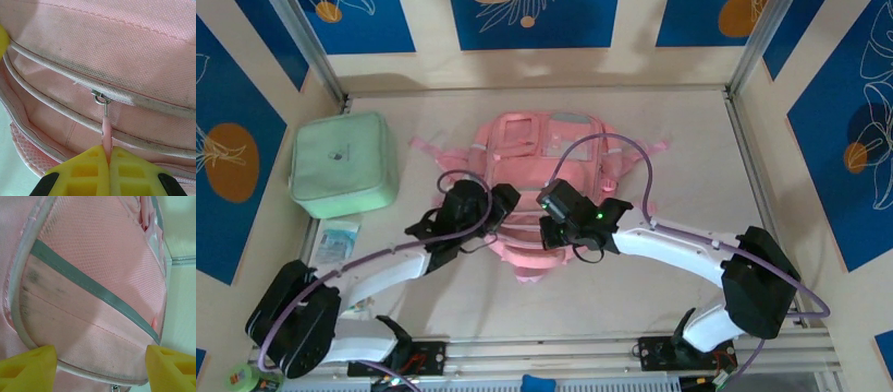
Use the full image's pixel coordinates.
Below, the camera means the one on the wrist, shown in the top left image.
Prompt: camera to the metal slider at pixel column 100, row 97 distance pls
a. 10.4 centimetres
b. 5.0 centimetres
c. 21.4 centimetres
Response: a. 10.4 centimetres

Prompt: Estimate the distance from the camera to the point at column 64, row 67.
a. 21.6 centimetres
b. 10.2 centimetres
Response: b. 10.2 centimetres

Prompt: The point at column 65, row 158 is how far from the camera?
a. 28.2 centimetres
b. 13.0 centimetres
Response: b. 13.0 centimetres

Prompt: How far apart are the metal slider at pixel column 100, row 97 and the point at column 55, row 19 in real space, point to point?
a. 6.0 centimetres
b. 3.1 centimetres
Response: a. 6.0 centimetres

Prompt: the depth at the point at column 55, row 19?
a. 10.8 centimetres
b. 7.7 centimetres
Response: a. 10.8 centimetres

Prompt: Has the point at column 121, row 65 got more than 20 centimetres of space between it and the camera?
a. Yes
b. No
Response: b. No

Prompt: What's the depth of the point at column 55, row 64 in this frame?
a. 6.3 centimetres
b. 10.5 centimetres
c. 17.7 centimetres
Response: b. 10.5 centimetres

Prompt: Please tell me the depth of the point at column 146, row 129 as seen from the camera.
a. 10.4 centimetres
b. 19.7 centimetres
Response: a. 10.4 centimetres

